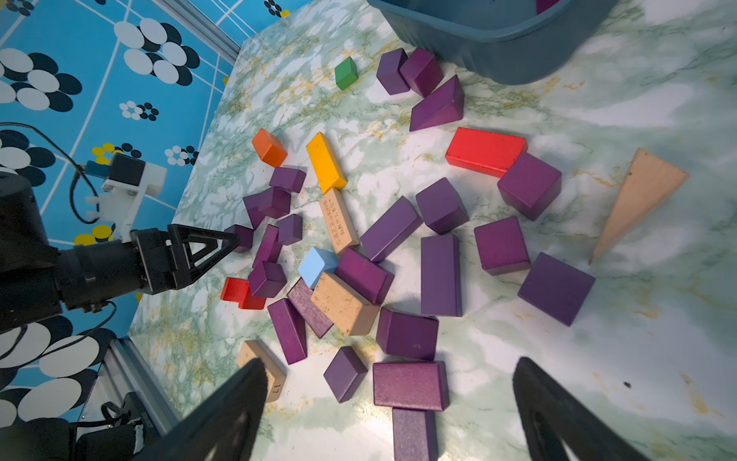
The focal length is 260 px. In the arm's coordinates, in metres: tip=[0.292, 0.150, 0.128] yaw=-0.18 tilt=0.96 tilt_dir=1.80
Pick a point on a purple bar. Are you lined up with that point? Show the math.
Purple bar: at (411, 385)
Spot straight below the gripper: (464, 356)
Error right in the image ≈ -0.037 m
Error up in the image ≈ -0.019 m
Image right, in the arm's axes = (cos(yaw), sin(yaw)) = (cos(-0.18), sin(-0.18)) = (0.984, -0.179)
Image up, in the arm's axes = (-sin(yaw), cos(yaw)) = (0.179, 0.984)
Move = error right · image right + error up · image up = -0.037 · (0.984, -0.179) + (-0.019) · (0.179, 0.984) = (-0.040, -0.012) m
Goal = tip + move = (0.292, 0.150) + (-0.040, -0.012) = (0.252, 0.138) m
Length of the move = √((-0.040)² + (-0.012)²) = 0.042 m
Lined up (within 0.02 m)? 0.042 ≥ 0.02, so no
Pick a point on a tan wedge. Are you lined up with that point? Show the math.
Tan wedge: at (637, 195)
Spot straight below the gripper: (464, 356)
Error right in the image ≈ 0.112 m
Error up in the image ≈ 0.080 m
Image right, in the arm's axes = (cos(yaw), sin(yaw)) = (cos(-0.18), sin(-0.18)) = (0.984, -0.179)
Image up, in the arm's axes = (-sin(yaw), cos(yaw)) = (0.179, 0.984)
Move = error right · image right + error up · image up = 0.112 · (0.984, -0.179) + 0.080 · (0.179, 0.984) = (0.125, 0.059) m
Goal = tip + move = (0.292, 0.150) + (0.125, 0.059) = (0.417, 0.209) m
Length of the move = √(0.125² + 0.059²) = 0.138 m
Lined up (within 0.02 m)? 0.138 ≥ 0.02, so no
